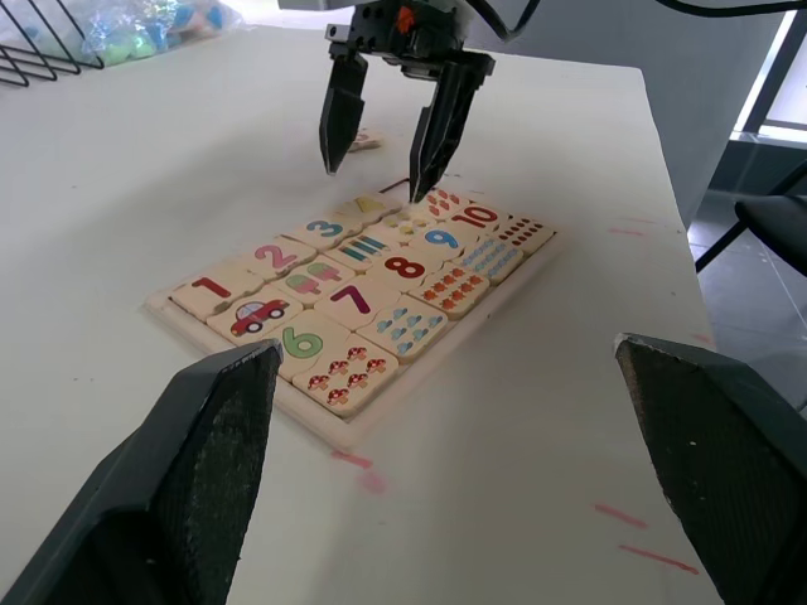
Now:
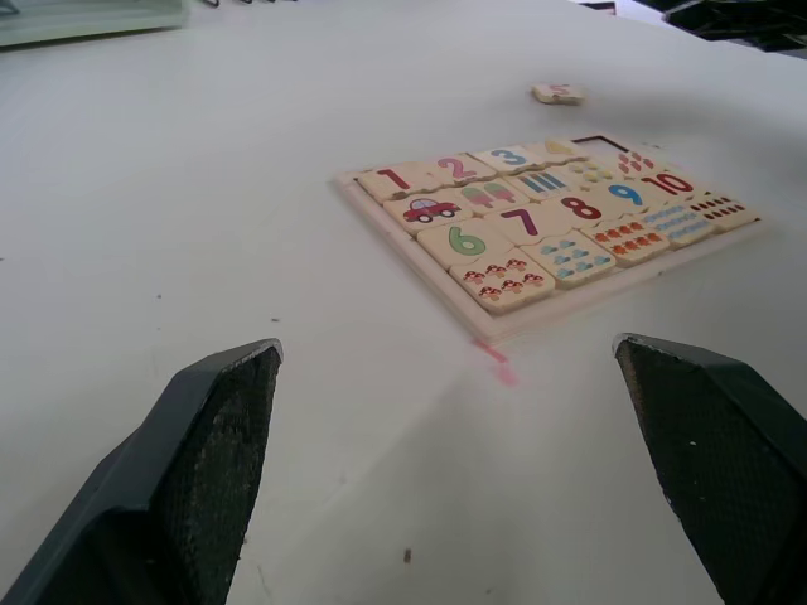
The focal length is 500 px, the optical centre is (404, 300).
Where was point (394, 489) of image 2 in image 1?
out of view
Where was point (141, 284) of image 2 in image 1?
out of view
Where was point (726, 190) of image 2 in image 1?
[523, 210]
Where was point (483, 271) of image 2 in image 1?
[326, 372]
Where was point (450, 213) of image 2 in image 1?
[280, 312]
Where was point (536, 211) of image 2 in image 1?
[363, 283]
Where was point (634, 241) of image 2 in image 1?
[459, 289]
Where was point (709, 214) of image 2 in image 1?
[516, 240]
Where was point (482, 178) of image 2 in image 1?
[303, 260]
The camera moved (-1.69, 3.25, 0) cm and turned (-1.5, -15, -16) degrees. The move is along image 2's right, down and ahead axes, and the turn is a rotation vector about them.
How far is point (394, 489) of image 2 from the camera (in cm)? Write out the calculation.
Match in image 1: out of view, so can't triangulate
Depth by eye ≈ 12.9 cm
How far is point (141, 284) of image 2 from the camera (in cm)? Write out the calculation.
Match in image 1: out of view, so can't triangulate
Depth by eye ≈ 17.9 cm
